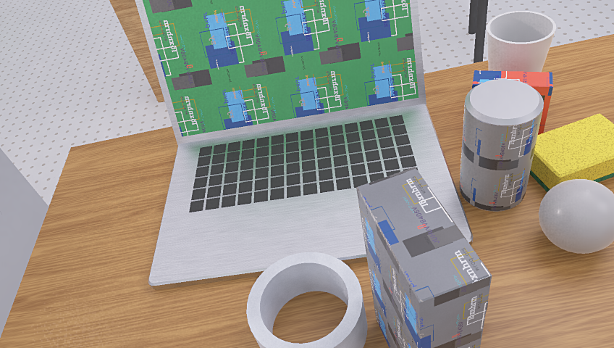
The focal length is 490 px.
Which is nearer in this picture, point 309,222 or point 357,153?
point 309,222

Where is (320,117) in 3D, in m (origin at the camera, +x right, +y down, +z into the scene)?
(0.017, -0.074, 0.632)

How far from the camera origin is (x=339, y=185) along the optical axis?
0.547 metres

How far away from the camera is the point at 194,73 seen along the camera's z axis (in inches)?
24.19

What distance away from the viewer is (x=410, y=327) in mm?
297

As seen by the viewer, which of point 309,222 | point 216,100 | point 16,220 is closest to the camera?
point 309,222

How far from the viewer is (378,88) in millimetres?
616

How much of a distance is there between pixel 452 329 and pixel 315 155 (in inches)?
13.10

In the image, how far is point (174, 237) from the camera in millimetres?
536

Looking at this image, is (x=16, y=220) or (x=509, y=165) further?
(x=16, y=220)

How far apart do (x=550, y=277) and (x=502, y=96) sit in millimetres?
169

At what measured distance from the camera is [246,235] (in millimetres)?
520

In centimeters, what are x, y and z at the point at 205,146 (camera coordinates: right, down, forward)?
(-13.3, -3.7, 63.9)

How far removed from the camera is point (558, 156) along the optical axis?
1.618 ft

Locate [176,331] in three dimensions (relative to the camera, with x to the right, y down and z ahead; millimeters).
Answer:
(-125, 151, 467)

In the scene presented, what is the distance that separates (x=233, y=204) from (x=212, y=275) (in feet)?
0.308

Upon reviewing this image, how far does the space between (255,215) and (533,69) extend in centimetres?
35.8

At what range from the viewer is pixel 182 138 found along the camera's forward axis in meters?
0.649

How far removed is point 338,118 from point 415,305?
39.4 centimetres

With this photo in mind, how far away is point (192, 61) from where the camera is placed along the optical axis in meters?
0.609

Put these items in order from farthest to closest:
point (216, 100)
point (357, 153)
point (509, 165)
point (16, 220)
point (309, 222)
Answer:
point (16, 220) → point (216, 100) → point (357, 153) → point (309, 222) → point (509, 165)

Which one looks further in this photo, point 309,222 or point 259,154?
point 259,154

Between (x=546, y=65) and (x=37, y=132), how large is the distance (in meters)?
1.878
